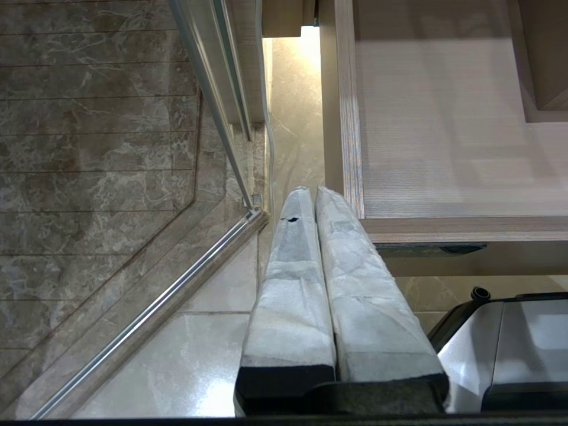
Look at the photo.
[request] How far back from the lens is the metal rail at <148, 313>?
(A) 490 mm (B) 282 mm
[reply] A
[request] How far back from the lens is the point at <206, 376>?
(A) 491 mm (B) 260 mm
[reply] A
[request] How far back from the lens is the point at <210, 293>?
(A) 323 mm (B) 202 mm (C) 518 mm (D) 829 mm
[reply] C
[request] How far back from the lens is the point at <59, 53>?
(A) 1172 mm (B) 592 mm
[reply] B
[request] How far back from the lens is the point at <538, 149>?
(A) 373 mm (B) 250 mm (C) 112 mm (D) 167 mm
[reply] A
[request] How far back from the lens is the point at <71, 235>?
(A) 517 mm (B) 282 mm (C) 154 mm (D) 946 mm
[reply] A
